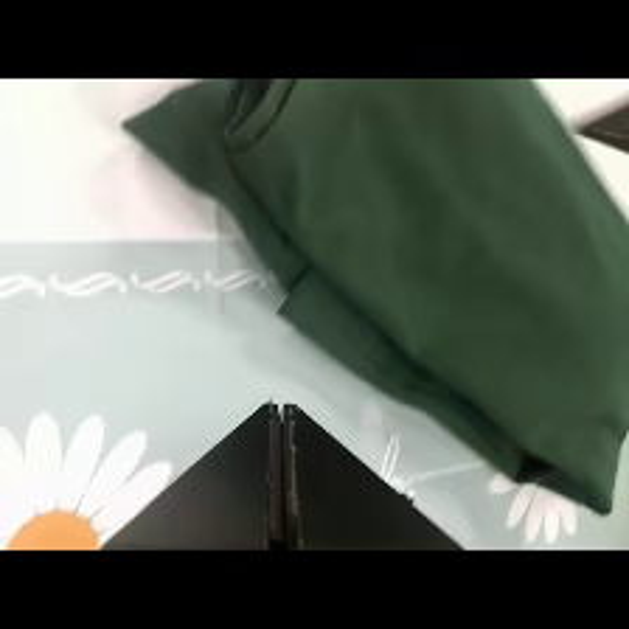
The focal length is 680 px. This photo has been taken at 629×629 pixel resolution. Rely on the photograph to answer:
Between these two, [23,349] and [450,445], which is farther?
[450,445]

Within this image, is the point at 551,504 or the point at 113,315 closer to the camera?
the point at 113,315

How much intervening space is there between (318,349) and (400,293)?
0.167 feet

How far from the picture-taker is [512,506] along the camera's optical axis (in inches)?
16.55

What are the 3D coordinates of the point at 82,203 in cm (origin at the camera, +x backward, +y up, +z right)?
(-29.1, 5.3, -9.1)

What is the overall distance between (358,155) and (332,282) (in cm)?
6.3

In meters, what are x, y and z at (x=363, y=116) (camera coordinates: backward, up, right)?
(-0.327, 0.101, 0.034)

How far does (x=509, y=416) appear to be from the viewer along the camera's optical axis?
372 mm

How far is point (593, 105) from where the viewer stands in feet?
1.476

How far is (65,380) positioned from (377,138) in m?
0.185

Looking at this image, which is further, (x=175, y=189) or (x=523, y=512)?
(x=523, y=512)

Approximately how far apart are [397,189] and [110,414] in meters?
0.176

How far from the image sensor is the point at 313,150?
12.45 inches

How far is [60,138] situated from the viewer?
28.6 cm

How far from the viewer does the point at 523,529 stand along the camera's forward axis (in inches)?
16.75

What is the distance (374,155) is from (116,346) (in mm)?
154

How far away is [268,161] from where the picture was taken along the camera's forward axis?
12.26 inches

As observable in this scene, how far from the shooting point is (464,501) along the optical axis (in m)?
0.401

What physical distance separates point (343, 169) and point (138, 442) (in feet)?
0.528

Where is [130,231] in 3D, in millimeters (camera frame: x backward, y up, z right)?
(-302, 42, -73)

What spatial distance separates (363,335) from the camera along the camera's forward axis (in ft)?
1.176
